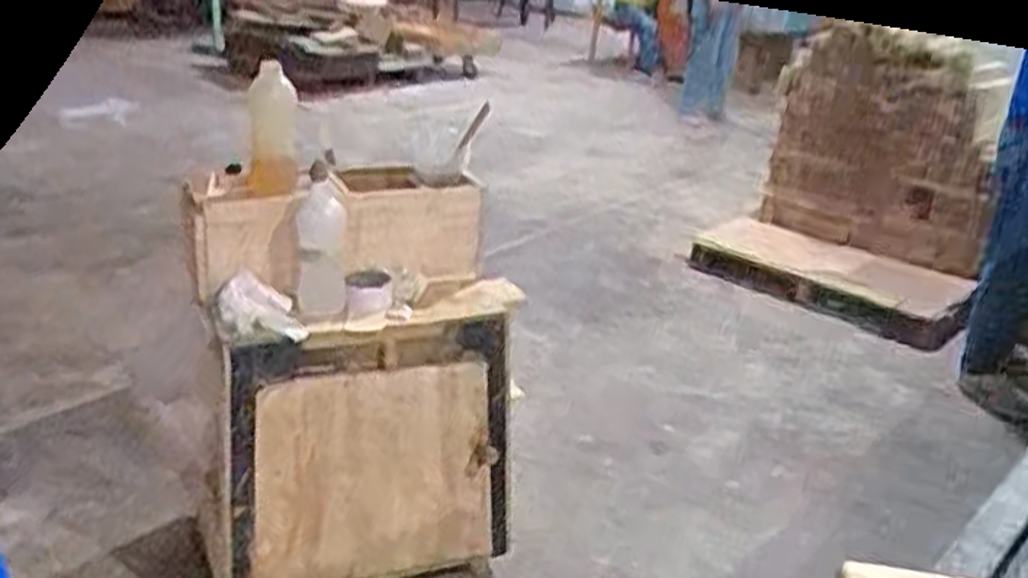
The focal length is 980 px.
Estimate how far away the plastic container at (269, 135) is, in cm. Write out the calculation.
Edges: (271, 58), (270, 196)
True span ≈ 20.7 cm
Span in the image = √((271 − 270)² + (196 − 58)²) = 138 px
Depth = focal length × true span ÷ span in the image = 980 × 20.7 ÷ 138 = 147.0 cm
